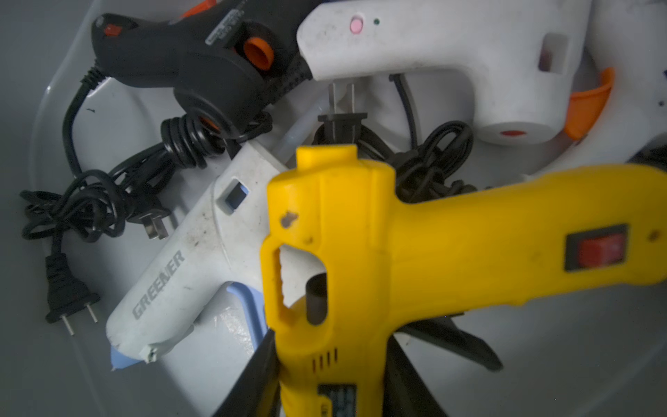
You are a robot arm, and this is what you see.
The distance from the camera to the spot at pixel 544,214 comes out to 64 mm.
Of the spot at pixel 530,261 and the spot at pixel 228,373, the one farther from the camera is the spot at pixel 228,373.
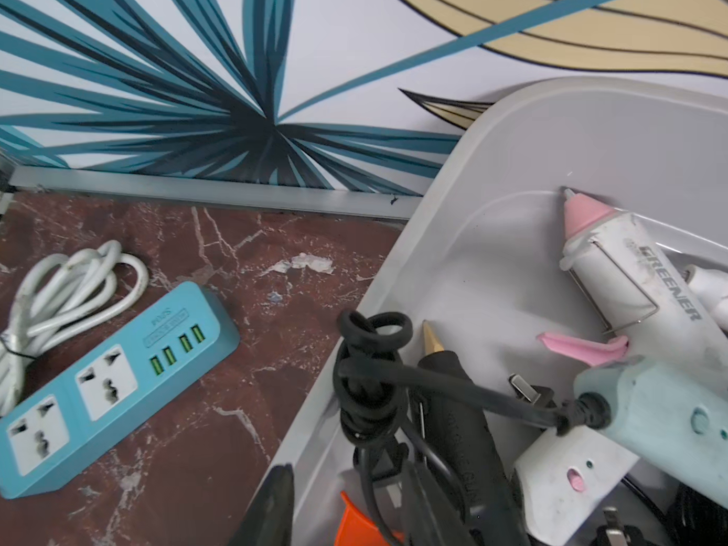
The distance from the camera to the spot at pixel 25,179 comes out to 333 mm.
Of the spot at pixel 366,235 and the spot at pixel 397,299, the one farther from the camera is the spot at pixel 366,235.
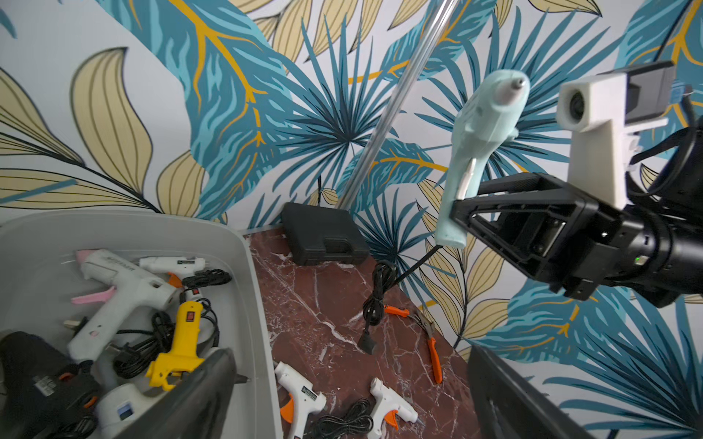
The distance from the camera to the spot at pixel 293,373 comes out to 436 mm.
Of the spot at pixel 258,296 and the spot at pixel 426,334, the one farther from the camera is the spot at pixel 426,334.
